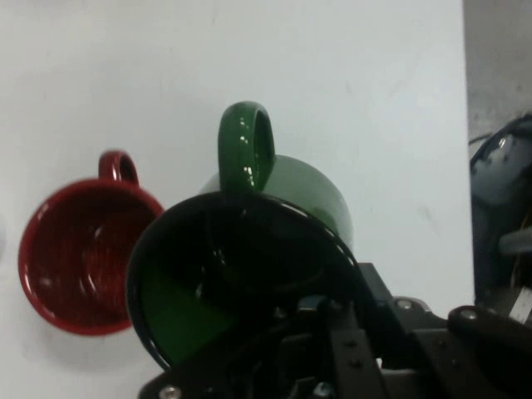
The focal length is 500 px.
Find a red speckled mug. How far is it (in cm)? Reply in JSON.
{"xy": [80, 237], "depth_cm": 38.9}
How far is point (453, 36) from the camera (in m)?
0.431
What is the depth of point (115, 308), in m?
0.382
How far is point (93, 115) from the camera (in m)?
0.434
